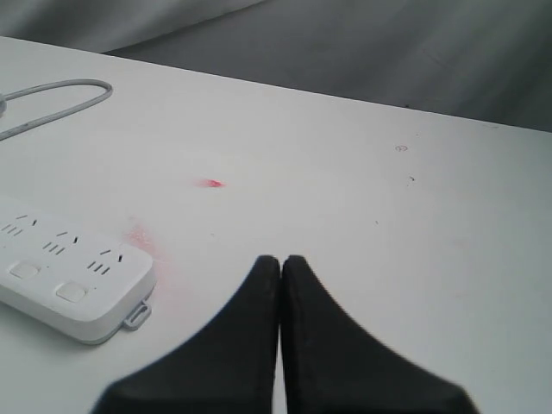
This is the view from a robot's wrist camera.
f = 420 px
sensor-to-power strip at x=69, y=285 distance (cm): 27.3
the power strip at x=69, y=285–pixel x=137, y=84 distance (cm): 43.3
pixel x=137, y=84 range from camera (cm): 63.9
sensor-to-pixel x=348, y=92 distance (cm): 95.8
